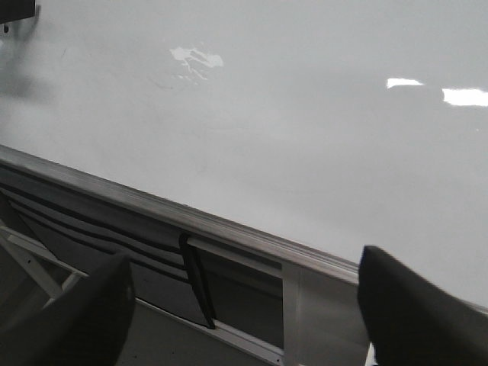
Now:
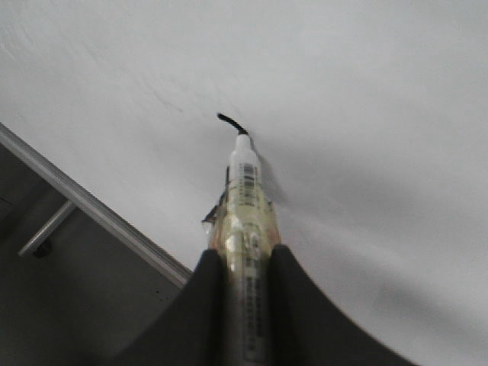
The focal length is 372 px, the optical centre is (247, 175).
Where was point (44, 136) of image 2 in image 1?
[80, 144]
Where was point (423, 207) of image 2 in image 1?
[297, 87]
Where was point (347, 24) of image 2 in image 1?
[247, 17]
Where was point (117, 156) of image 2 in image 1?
[135, 134]
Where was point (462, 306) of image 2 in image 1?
[328, 132]
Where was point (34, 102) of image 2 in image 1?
[76, 120]
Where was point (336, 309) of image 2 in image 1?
on the gripper
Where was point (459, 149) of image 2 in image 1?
[301, 54]
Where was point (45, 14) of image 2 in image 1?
[92, 59]
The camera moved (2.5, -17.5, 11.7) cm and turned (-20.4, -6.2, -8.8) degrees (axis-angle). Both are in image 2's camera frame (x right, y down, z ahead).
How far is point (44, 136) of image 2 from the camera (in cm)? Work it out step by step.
Same point in image 1: (80, 144)
Lens distortion: small
Corrected for the turn = (80, 144) rotated by (20.4, 6.2, 8.8) degrees = (129, -20)
Disparity in y = -20 - 136 = -156 px
Pixels from centre = -20 - 175 = -195 px
Depth = (focal length × move down - pixels from centre × move ahead) / disparity = (372 × (-17.5) - (-195) × 11.7) / (-156) = (-6510 - (-2281.5)) / (-156) = -4228.5 / (-156) = 27.1 cm
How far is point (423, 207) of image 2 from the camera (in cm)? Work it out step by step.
Same point in image 1: (297, 87)
Lens distortion: small
Corrected for the turn = (297, 87) rotated by (20.4, 6.2, 8.8) degrees = (378, -63)
Disparity in y = -63 - 207 = -270 px
Pixels from centre = -63 - 175 = -238 px
Depth = (focal length × move down - pixels from centre × move ahead) / disparity = (372 × (-17.5) - (-238) × 11.7) / (-270) = (-6510 - (-2784.6)) / (-270) = -3725.4 / (-270) = 13.8 cm
